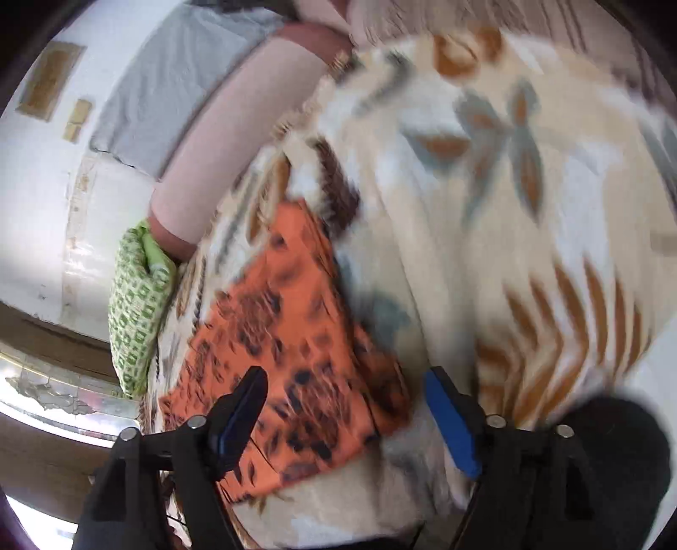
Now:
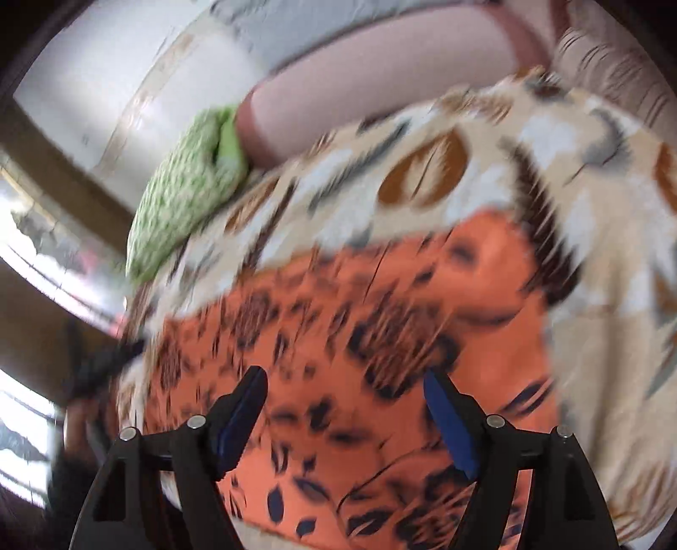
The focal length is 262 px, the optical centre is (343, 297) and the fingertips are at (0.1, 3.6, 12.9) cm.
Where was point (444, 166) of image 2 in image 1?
[276, 188]
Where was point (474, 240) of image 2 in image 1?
[280, 231]
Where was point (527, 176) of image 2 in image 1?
[322, 157]
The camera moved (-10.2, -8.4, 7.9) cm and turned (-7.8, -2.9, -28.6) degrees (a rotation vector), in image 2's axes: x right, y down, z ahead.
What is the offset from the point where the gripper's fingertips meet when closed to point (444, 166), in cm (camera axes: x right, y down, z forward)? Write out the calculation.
In image 1: (276, 188)
Lens distortion: too large to triangulate
Estimated depth ≈ 27.1 cm
Right of the camera ≈ 12.1 cm
Down from the camera ≈ -15.9 cm
Offset = (right, down, depth) − fingertips = (12.1, -15.9, 27.1) − (0.1, 3.6, 12.9) = (12.0, -19.5, 14.2) cm
Between the fingers? no
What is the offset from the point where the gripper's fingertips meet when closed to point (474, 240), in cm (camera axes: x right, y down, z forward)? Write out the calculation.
In image 1: (280, 231)
Lens distortion: too large to triangulate
Estimated depth ≈ 18.4 cm
Right of the camera ≈ 10.2 cm
Down from the camera ≈ -4.5 cm
Offset = (right, down, depth) − fingertips = (10.2, -4.5, 18.4) − (0.1, 3.6, 12.9) = (10.1, -8.1, 5.5) cm
Between the fingers? no
